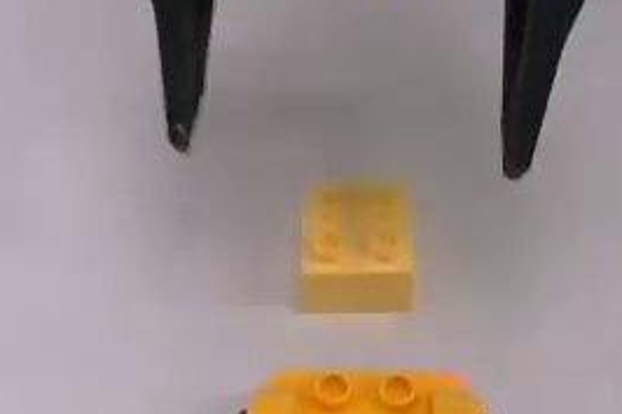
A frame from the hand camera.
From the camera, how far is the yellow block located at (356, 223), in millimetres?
272 millimetres

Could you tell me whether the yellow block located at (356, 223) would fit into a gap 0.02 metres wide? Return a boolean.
False

